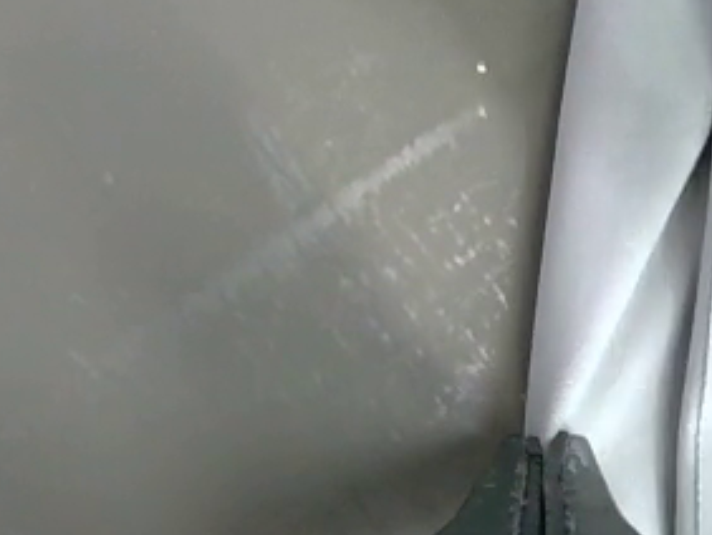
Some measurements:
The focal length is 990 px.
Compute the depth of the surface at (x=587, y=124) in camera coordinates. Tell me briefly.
Depth: 147 mm.

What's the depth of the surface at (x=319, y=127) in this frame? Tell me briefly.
About 143 mm from the camera.

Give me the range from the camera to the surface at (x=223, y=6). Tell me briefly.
Roughly 140 mm.

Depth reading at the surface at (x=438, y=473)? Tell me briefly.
Around 145 mm.

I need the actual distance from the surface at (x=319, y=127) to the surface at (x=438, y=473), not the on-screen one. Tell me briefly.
Around 53 mm, point to point.

